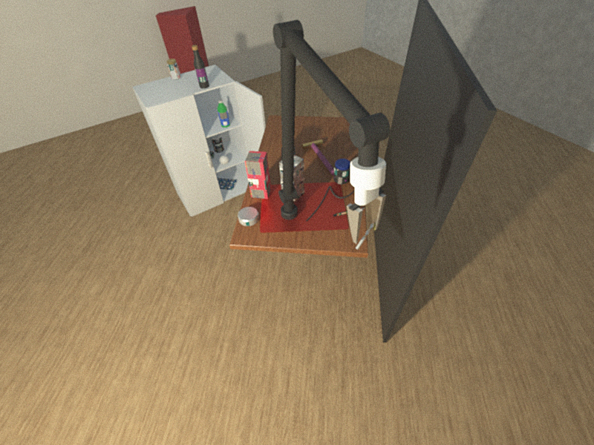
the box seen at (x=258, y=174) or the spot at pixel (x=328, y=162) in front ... box seen at (x=258, y=174)
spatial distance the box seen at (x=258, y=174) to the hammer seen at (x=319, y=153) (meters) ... 0.41
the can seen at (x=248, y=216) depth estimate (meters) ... 1.30
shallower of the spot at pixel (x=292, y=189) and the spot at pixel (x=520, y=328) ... spot at pixel (x=292, y=189)
